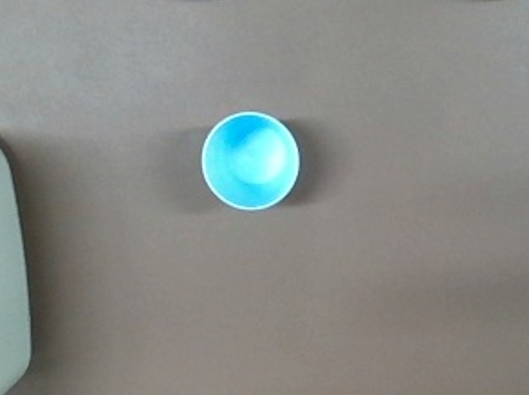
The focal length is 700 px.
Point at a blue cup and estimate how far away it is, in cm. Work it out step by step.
Location: (251, 159)
Opposite edges: (250, 112), (250, 210)
Apparent size = 210 - 112 = 98 px
Real size ~ 8.0 cm
Depth = focal length * real size / apparent size = 700 * 8.0 / 98 = 57.1 cm
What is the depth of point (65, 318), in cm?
67.0
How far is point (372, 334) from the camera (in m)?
0.66
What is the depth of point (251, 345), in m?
0.67
